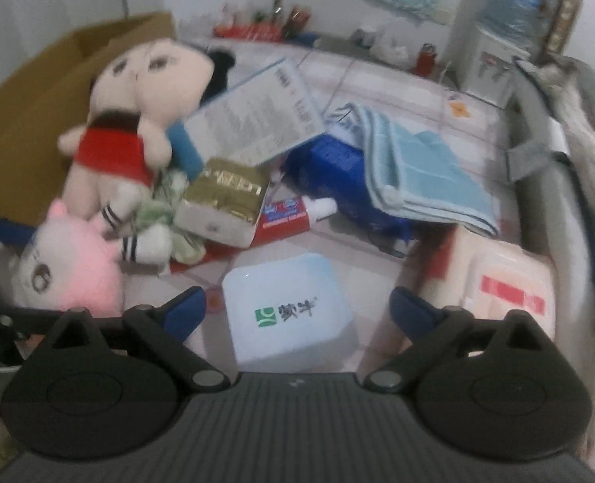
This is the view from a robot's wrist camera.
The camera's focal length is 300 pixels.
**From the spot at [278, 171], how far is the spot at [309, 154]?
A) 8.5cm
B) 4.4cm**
B

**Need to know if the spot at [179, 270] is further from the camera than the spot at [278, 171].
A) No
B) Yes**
A

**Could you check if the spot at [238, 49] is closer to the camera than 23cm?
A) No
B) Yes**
A

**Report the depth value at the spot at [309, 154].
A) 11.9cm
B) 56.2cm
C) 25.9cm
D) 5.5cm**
C

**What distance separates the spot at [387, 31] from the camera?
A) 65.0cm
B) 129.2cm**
B

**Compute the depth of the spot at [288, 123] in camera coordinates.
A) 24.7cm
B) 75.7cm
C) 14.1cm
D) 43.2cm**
A

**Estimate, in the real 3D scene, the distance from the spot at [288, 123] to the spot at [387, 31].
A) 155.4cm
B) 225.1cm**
A

